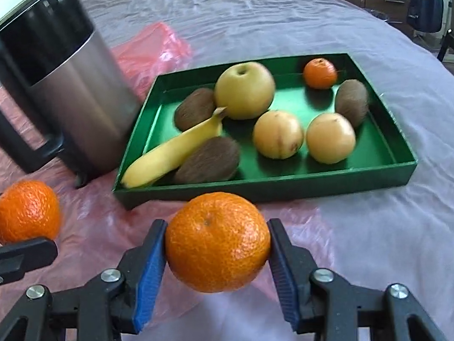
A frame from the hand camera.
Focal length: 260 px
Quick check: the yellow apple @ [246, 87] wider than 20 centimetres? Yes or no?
no
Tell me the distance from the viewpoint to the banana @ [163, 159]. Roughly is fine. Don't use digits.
twenty-six centimetres
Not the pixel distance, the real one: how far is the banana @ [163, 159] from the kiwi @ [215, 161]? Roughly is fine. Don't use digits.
five centimetres
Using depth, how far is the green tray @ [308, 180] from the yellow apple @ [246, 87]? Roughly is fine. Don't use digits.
thirteen centimetres
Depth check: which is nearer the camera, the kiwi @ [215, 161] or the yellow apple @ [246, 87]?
the kiwi
